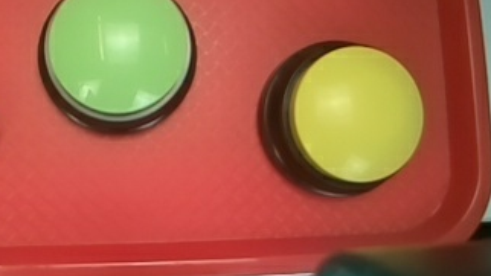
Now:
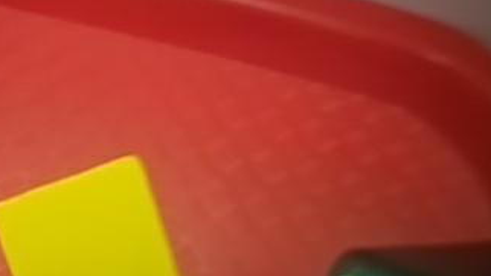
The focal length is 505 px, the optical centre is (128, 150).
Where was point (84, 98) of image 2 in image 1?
out of view
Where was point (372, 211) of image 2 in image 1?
out of view
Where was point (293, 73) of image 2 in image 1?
out of view
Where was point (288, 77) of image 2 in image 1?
out of view
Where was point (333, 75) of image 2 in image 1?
out of view
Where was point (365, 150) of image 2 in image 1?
out of view
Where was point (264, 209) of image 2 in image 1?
out of view
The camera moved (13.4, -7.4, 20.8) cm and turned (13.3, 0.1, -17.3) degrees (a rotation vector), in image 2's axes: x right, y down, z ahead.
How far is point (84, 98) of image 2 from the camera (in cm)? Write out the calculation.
Same point in image 1: out of view, so can't triangulate
Depth ~ 13.0 cm
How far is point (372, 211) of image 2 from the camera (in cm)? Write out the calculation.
Same point in image 1: out of view, so can't triangulate
Depth ~ 12.6 cm
